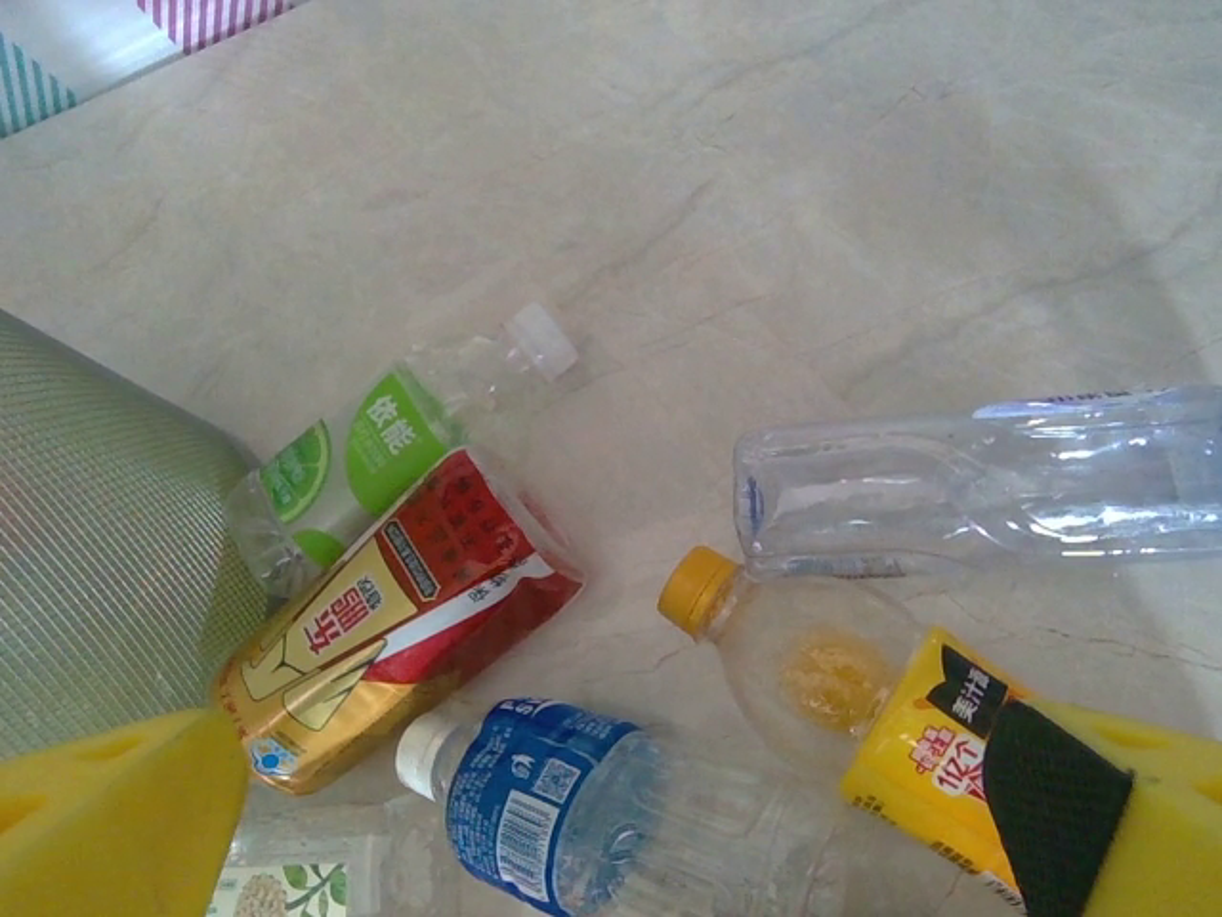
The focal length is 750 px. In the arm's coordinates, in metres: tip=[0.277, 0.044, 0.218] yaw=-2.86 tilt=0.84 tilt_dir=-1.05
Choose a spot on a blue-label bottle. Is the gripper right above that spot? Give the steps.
Blue-label bottle: at (554, 803)
Where the gripper would land: (756, 739)
Offset right in the picture ≈ -0.056 m
Offset up in the picture ≈ -0.018 m
Picture right, in the arm's axes = (cos(yaw), sin(yaw)) = (cos(-2.86), sin(-2.86)) = (-0.961, -0.278)
Picture up, in the arm's axes = (-sin(yaw), cos(yaw)) = (0.278, -0.961)
Move = offset right × picture right + offset up × picture up = -0.056 × (-0.961, -0.278) + (-0.018) × (0.278, -0.961) = (0.049, 0.033) m
New position = tip + move = (0.277, 0.044) + (0.049, 0.033) = (0.326, 0.077) m
Length of the move = √(0.049² + 0.033²) = 0.059 m
Lined up (within 0.02 m)? 0.059 ≥ 0.02, so no
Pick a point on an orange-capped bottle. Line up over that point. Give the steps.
Orange-capped bottle: at (802, 660)
Where the gripper would land: (756, 739)
Offset right in the picture ≈ 0.020 m
Offset up in the picture ≈ 0.023 m
Picture right, in the arm's axes = (cos(yaw), sin(yaw)) = (cos(-2.86), sin(-2.86)) = (-0.961, -0.278)
Picture up, in the arm's axes = (-sin(yaw), cos(yaw)) = (0.278, -0.961)
Move = offset right × picture right + offset up × picture up = 0.020 × (-0.961, -0.278) + 0.023 × (0.278, -0.961) = (-0.013, -0.028) m
New position = tip + move = (0.277, 0.044) + (-0.013, -0.028) = (0.264, 0.016) m
Length of the move = √((-0.013)² + (-0.028)²) = 0.031 m
Already lined up (within 0.02 m)? 0.031 ≥ 0.02, so no
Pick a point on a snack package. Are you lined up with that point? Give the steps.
Snack package: at (392, 621)
Where the gripper would land: (756, 739)
Offset right in the picture ≈ -0.119 m
Offset up in the picture ≈ 0.040 m
Picture right, in the arm's axes = (cos(yaw), sin(yaw)) = (cos(-2.86), sin(-2.86)) = (-0.961, -0.278)
Picture up, in the arm's axes = (-sin(yaw), cos(yaw)) = (0.278, -0.961)
Move = offset right × picture right + offset up × picture up = -0.119 × (-0.961, -0.278) + 0.040 × (0.278, -0.961) = (0.125, -0.005) m
New position = tip + move = (0.277, 0.044) + (0.125, -0.005) = (0.402, 0.039) m
Length of the move = √(0.125² + (-0.005)²) = 0.125 m
Lined up (within 0.02 m)? 0.125 ≥ 0.02, so no
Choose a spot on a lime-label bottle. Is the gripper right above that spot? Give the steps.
Lime-label bottle: at (363, 459)
Where the gripper would land: (756, 739)
Offset right in the picture ≈ -0.142 m
Offset up in the picture ≈ 0.106 m
Picture right, in the arm's axes = (cos(yaw), sin(yaw)) = (cos(-2.86), sin(-2.86)) = (-0.961, -0.278)
Picture up, in the arm's axes = (-sin(yaw), cos(yaw)) = (0.278, -0.961)
Move = offset right × picture right + offset up × picture up = -0.142 × (-0.961, -0.278) + 0.106 × (0.278, -0.961) = (0.166, -0.062) m
New position = tip + move = (0.277, 0.044) + (0.166, -0.062) = (0.443, -0.018) m
Length of the move = √(0.166² + (-0.062)²) = 0.177 m
Lined up (within 0.02 m)? 0.177 ≥ 0.02, so no
